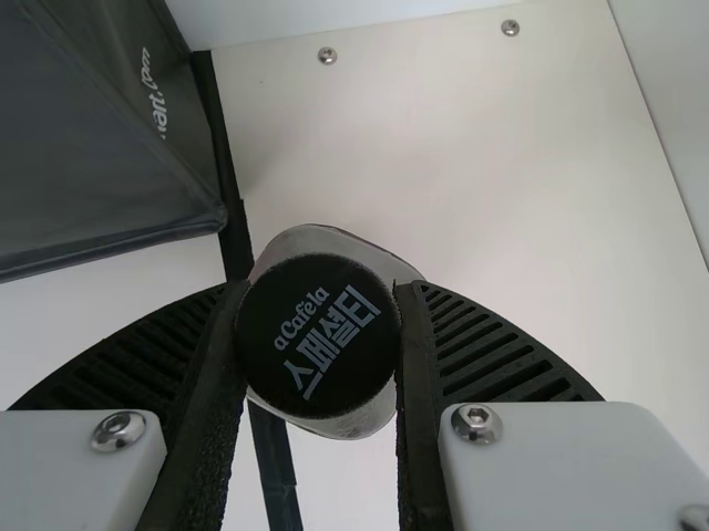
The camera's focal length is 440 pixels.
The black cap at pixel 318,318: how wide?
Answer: I'd say 3.6 centimetres.
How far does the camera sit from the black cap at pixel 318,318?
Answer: Somewhere near 9.5 centimetres.
